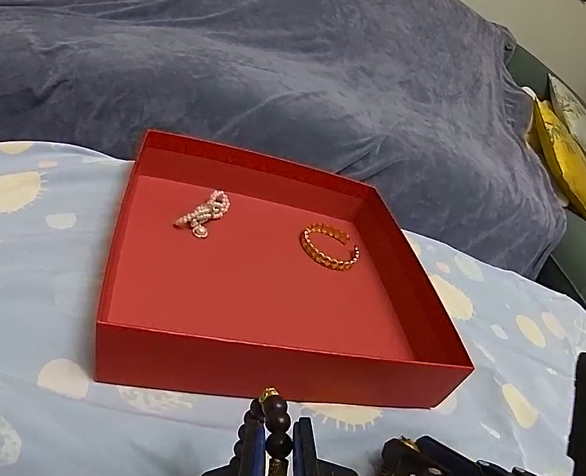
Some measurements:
[request] distance from the spot at (103, 382) to the spot at (338, 347)? Answer in cm. Reply in plain English.
[reply] It comes to 17.0 centimeters.
[request] distance from the spot at (240, 94) to the spot at (448, 459)? Answer in cm. Reply in plain English.
[reply] It comes to 75.7 centimeters.
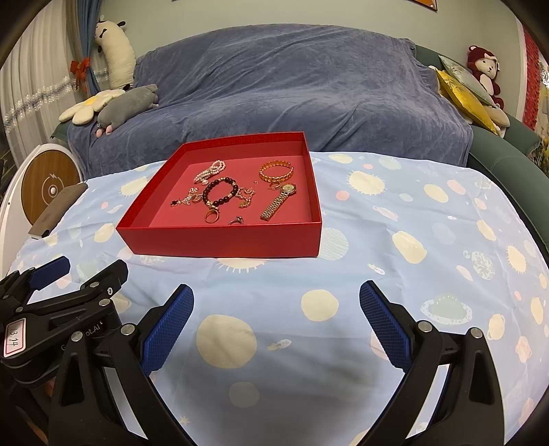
[request] distance from the spot at (132, 123) to the spot at (374, 163)? Answer in cm. Reply in plain English.
[reply] It comes to 112.9 centimeters.
[request] distance from the spot at (208, 294) to the spot at (180, 75)? Answer in cm. Reply in plain English.
[reply] It comes to 148.7 centimeters.
